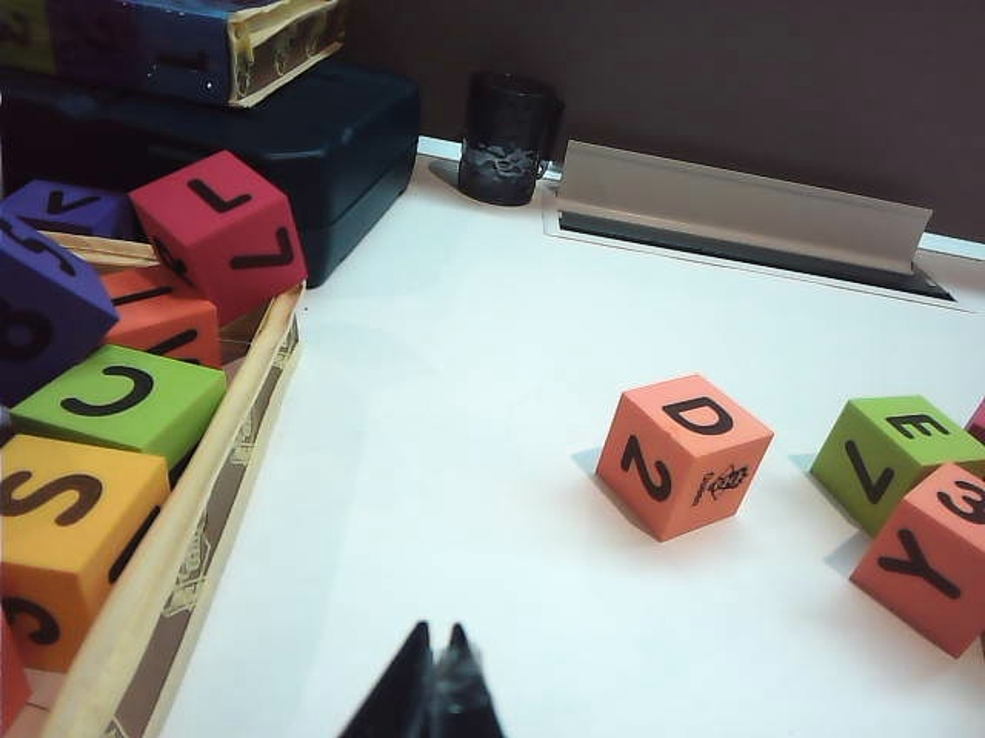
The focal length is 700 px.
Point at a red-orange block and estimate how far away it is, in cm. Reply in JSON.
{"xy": [217, 222], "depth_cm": 30.6}
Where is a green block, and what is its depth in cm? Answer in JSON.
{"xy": [887, 442], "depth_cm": 33.6}
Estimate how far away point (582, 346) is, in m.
0.454
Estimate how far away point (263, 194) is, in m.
0.320
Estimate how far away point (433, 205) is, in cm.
61.9
